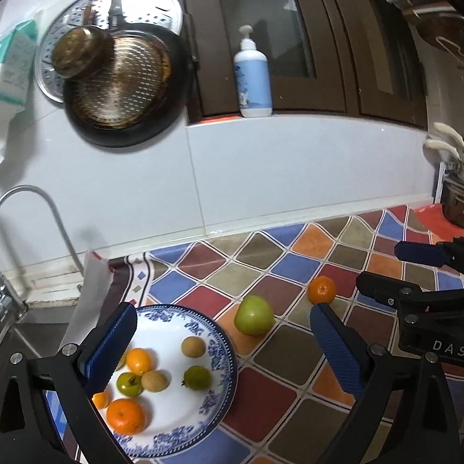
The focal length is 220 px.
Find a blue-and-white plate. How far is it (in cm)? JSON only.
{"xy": [183, 416], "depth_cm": 16.6}
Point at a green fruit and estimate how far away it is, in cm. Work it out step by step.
Location: (254, 318)
Edges: (247, 334), (264, 299)
Span in pixels = sqrt((264 - 247)**2 + (334 - 299)**2) = 39 px
Real span ~ 4.6 cm
Depth = focal length * real span / span in pixels = 220 * 4.6 / 39 = 25.9 cm
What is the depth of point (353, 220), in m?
0.405
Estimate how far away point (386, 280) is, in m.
0.109
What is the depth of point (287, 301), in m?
0.297
